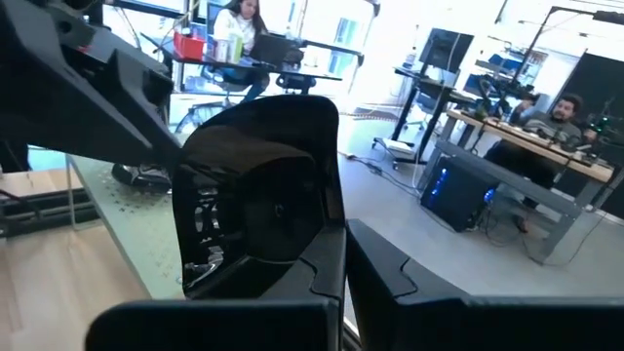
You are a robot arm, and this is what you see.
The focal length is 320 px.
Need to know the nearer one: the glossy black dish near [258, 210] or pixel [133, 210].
The glossy black dish near [258, 210].
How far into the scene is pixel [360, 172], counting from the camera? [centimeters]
~322 cm.
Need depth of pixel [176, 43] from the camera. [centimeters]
~206 cm.
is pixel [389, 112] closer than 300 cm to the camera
No.
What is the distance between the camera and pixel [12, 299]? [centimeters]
~38 cm.
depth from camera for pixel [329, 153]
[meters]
~0.11 m.
